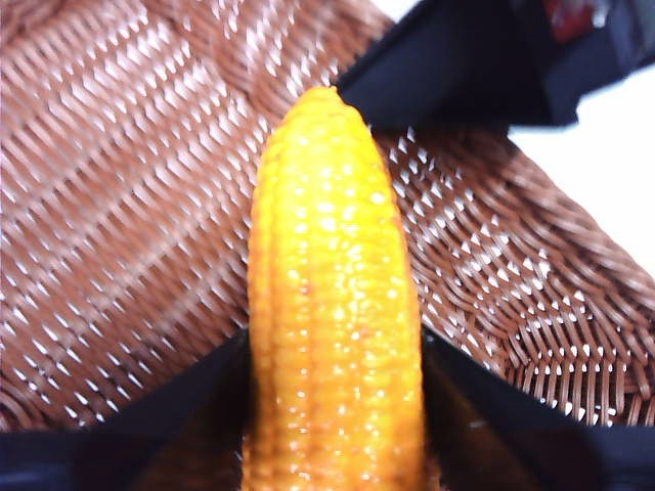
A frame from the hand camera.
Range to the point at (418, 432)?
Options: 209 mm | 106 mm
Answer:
106 mm
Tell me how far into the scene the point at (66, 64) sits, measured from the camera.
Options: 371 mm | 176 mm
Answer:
176 mm
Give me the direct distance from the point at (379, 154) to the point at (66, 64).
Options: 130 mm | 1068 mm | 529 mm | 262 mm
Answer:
130 mm
